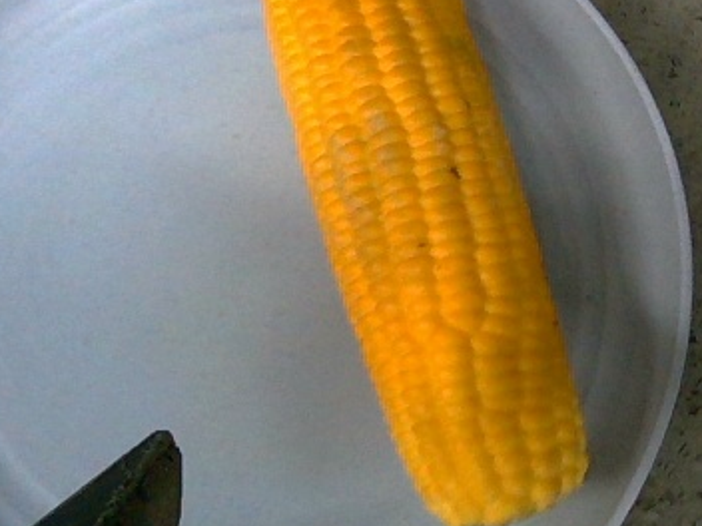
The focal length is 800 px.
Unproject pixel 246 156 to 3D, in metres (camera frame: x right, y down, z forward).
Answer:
(-0.028, -0.030, 0.225)

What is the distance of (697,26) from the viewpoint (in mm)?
233

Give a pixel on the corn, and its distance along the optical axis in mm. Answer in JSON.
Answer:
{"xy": [419, 202], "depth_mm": 167}

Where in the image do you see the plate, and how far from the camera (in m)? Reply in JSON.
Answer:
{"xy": [62, 345], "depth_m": 0.213}

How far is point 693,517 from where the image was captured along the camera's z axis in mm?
189

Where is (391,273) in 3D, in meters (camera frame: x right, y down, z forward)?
(0.009, 0.002, 0.167)

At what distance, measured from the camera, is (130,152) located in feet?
0.751

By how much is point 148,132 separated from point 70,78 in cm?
2.8

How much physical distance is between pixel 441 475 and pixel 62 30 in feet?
0.548

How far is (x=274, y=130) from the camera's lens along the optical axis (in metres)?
0.227

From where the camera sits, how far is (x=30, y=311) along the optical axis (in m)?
0.217

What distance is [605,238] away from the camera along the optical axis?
0.631ft

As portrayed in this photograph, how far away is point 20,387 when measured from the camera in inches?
8.31

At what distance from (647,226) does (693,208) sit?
38 mm

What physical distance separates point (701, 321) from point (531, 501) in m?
0.083

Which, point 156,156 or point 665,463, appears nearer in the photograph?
point 665,463

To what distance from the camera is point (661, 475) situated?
19.3 cm

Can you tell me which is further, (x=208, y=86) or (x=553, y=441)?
(x=208, y=86)
